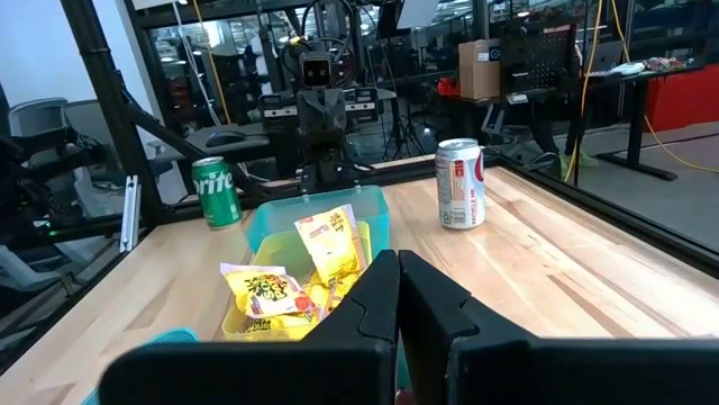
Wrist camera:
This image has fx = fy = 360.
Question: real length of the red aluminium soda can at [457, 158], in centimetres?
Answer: Approximately 12.7cm.

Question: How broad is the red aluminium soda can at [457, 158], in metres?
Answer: About 0.064m, judging by the image.

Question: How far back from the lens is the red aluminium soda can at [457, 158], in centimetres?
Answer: That's 49.0cm.

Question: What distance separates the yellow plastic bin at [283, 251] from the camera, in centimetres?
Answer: Its depth is about 44.5cm.

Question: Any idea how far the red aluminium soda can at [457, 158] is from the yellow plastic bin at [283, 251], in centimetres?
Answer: Looks like 25.8cm.

